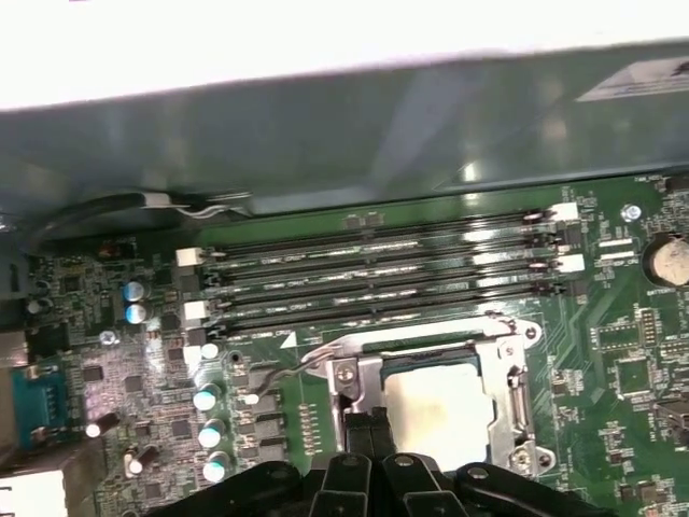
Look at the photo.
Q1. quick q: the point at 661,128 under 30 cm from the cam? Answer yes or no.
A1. Yes.

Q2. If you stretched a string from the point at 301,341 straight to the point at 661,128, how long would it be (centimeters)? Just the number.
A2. 14.0

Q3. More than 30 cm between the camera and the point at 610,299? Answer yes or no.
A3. No.

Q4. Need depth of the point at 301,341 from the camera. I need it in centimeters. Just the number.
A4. 17.9

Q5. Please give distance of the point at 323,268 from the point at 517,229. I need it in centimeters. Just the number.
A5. 8.4

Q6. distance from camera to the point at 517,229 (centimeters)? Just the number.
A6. 18.1

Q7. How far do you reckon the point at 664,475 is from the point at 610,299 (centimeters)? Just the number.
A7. 8.2

